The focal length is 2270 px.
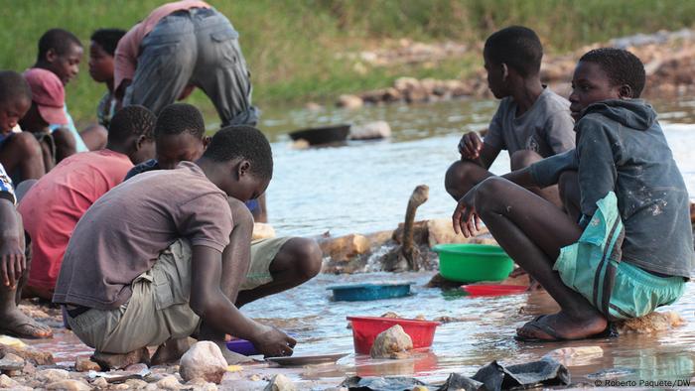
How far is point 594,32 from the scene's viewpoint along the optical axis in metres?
42.9

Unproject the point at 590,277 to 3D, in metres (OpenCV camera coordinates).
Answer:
(0.87, 0.29, 8.13)

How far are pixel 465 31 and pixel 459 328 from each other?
121ft

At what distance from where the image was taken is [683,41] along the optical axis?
37.5 m

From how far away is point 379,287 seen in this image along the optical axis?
1087 centimetres

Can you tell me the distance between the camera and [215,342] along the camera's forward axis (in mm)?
8250

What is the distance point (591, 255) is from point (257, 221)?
7145 millimetres

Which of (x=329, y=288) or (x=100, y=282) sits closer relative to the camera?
(x=100, y=282)

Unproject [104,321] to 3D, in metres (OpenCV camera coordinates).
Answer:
(-0.86, 0.44, 8.00)

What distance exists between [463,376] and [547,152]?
4878 millimetres

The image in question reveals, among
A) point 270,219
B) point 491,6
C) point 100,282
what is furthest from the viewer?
point 491,6

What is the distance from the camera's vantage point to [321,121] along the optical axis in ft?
99.1

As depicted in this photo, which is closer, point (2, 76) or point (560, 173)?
point (560, 173)

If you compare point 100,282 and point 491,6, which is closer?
point 100,282

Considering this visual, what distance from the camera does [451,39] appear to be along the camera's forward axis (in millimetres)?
46844

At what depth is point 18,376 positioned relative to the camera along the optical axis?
24.9 ft

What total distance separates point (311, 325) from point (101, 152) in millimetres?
1901

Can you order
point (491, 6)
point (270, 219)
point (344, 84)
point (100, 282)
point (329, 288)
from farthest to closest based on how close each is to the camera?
1. point (491, 6)
2. point (344, 84)
3. point (270, 219)
4. point (329, 288)
5. point (100, 282)

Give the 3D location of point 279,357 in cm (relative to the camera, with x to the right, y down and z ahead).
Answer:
(-24, 58, 809)

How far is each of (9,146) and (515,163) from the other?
3.70 metres

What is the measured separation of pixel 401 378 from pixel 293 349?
2.03 m

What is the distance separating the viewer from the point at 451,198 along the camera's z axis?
51.5ft

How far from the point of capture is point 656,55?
34.3 m
